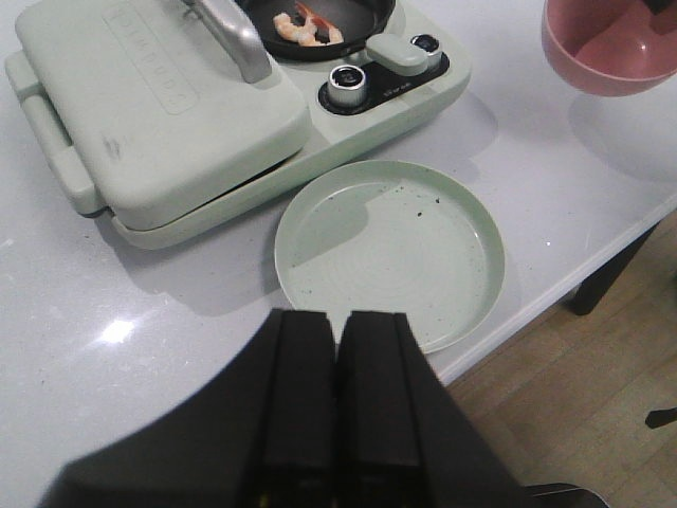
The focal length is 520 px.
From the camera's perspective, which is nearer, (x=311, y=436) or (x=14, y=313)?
(x=311, y=436)

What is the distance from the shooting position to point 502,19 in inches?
24.38

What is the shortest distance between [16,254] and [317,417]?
0.443m

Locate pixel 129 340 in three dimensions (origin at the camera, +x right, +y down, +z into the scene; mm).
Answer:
(-158, 83, 393)

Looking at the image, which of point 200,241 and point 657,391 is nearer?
point 200,241

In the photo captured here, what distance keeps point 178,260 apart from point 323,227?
0.406 feet

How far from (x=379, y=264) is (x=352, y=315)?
31.9 centimetres

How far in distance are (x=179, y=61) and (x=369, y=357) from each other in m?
0.373

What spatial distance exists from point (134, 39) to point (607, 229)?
0.428 meters

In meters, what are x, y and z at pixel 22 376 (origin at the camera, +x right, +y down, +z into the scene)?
(-0.228, 0.105, 0.376)

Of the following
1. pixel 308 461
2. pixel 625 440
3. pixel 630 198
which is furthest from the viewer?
pixel 625 440

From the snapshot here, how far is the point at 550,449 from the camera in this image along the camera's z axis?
1100 millimetres

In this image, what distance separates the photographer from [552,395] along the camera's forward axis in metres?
1.164

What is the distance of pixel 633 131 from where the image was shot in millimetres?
518

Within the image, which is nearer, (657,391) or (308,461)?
(308,461)

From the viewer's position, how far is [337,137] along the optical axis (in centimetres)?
43.1

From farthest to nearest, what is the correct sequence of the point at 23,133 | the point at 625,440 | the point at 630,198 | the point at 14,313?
the point at 625,440 > the point at 23,133 > the point at 630,198 > the point at 14,313

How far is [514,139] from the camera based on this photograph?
0.513m

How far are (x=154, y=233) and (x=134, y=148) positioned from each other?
6.2cm

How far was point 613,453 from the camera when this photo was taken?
1.097 metres

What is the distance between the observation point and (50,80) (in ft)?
1.342

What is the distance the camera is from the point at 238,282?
1.384ft

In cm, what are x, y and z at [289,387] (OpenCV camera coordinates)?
(-0.8, 2.6, 8.5)
